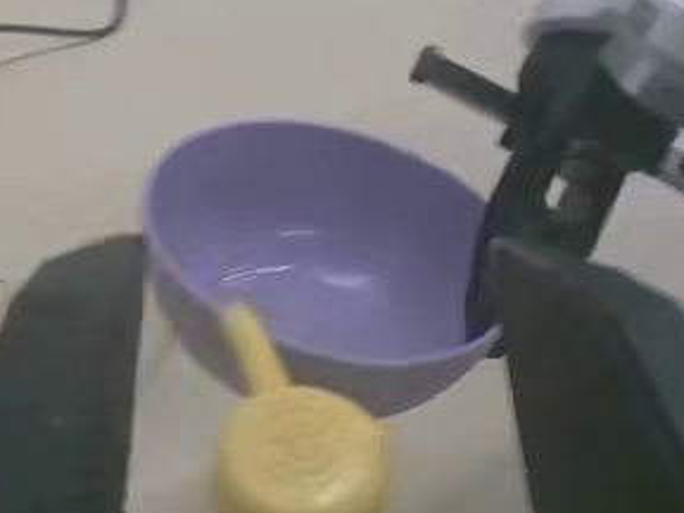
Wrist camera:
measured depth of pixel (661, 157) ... 0.31 meters
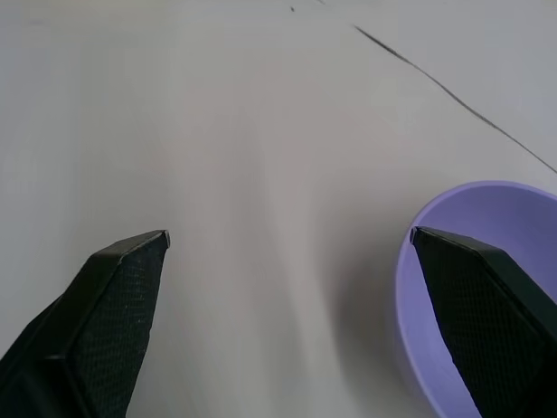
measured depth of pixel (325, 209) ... 0.22 meters
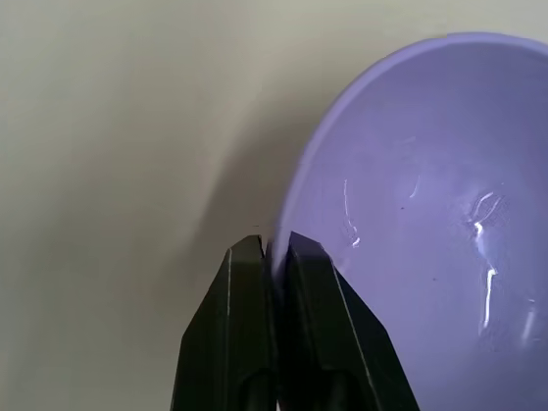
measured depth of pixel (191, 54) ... 0.15 meters
